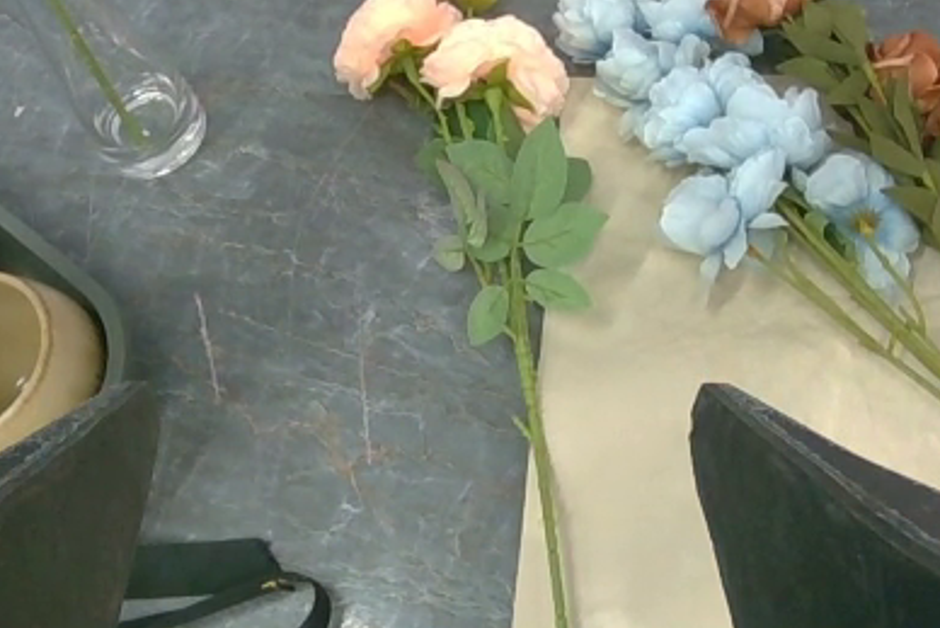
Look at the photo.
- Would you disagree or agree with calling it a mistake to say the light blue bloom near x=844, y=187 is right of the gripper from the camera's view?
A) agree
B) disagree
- B)
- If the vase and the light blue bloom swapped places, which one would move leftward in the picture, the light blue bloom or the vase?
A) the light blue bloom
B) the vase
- A)
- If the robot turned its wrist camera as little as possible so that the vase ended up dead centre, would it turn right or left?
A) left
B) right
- A)
